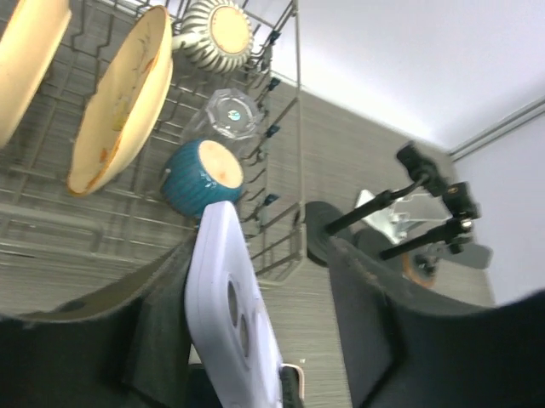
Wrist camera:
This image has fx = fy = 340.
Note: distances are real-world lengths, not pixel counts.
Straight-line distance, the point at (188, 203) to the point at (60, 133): 19.6 centimeters.
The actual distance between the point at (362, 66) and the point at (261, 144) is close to 36.2 centimeters.
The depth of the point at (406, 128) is 84.4 centimeters.
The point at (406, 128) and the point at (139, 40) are 68.9 centimeters apart.
